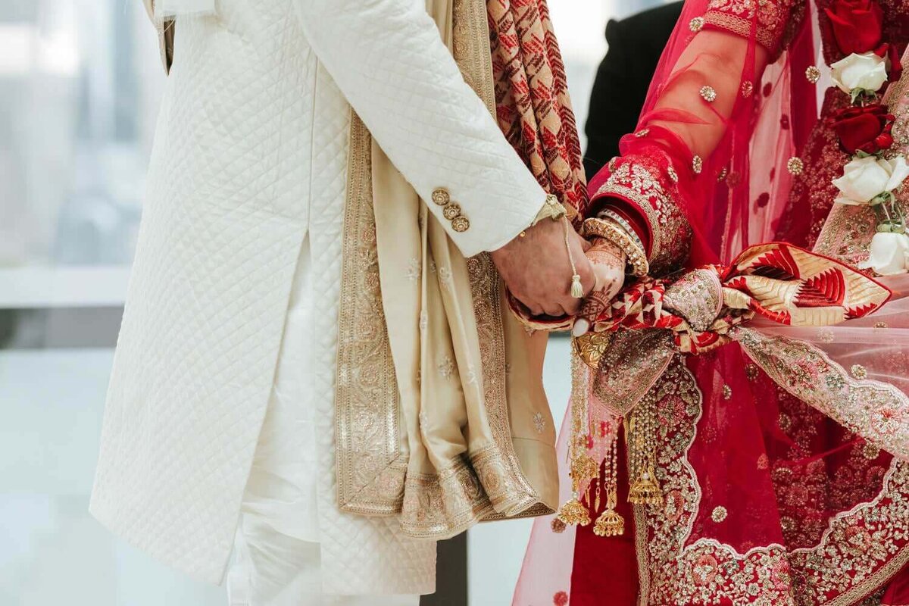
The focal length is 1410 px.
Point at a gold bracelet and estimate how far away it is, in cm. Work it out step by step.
Position in the image: (620, 242)
Edges: (587, 219), (649, 267)
Size in the image = √((649 − 587)² + (267 − 219)²) = 78 px
Actual size ≈ 6.8 cm
Distance from the camera = focal length × actual size ÷ size in the image = 1410 × 6.8 ÷ 78 = 122.9 cm
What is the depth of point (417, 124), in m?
1.11
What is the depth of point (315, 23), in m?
1.10
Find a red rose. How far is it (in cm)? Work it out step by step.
Position in the image: (863, 128)
Edges: (832, 126), (890, 130)
Size in the image = √((890 − 832)² + (130 − 126)²) = 58 px
Actual size ≈ 5.2 cm
Distance from the camera = focal length × actual size ÷ size in the image = 1410 × 5.2 ÷ 58 = 126.4 cm
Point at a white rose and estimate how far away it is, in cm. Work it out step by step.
Position in the image: (860, 72)
Edges: (831, 74), (886, 70)
Size in the image = √((886 − 831)² + (74 − 70)²) = 55 px
Actual size ≈ 5.1 cm
Distance from the camera = focal length × actual size ÷ size in the image = 1410 × 5.1 ÷ 55 = 130.7 cm
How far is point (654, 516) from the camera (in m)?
1.29
